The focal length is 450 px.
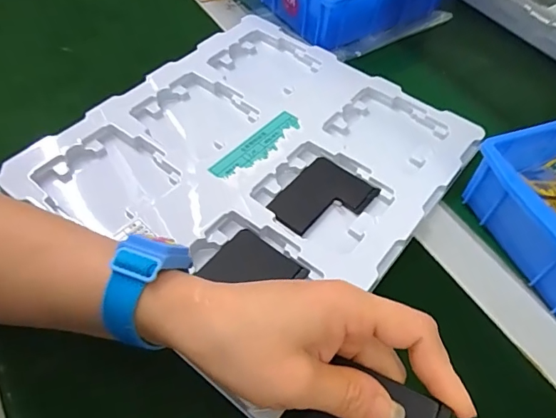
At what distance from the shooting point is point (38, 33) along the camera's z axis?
0.482 meters

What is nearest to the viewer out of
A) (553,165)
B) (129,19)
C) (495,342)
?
(495,342)

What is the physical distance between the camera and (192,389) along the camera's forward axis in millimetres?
272

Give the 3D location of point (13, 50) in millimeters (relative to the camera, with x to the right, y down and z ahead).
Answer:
(-279, -168, 471)

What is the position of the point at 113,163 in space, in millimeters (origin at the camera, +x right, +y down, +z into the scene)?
(-140, -39, 382)

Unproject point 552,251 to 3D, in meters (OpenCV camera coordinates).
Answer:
(0.188, 0.029, 0.315)

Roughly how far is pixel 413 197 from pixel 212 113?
0.644ft

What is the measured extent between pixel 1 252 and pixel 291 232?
19.2cm

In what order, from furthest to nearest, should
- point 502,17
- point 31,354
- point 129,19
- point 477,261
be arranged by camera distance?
point 502,17 > point 129,19 > point 477,261 > point 31,354

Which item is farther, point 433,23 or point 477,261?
point 433,23

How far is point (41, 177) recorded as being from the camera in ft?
1.160

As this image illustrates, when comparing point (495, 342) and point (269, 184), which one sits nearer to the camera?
point (495, 342)

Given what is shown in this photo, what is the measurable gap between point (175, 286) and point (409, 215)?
0.682 ft

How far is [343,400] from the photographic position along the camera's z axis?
19.9 centimetres

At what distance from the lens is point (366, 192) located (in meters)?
0.375

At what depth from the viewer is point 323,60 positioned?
47.0cm

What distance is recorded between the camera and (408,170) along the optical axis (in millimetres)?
396

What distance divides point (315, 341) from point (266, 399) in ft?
0.106

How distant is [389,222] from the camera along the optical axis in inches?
13.67

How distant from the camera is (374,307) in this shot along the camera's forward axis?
200mm

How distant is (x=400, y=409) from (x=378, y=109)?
308 millimetres

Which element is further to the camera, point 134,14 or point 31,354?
point 134,14

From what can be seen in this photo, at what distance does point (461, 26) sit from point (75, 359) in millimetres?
586
